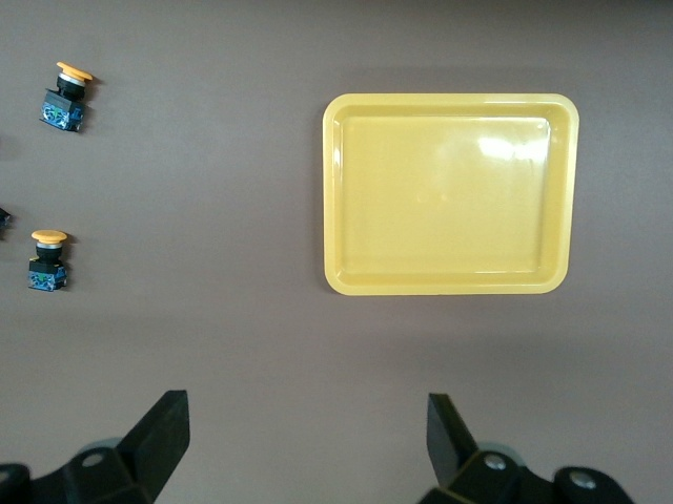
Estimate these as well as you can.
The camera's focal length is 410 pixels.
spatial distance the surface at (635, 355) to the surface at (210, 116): 0.702 metres.
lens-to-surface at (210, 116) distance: 0.545 metres.
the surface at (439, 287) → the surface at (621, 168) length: 0.303 metres.
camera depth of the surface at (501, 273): 0.580 metres.
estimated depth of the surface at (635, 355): 0.600 metres.
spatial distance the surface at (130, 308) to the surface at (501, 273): 0.535 metres.
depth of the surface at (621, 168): 0.559 metres.
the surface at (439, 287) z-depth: 0.559 metres.
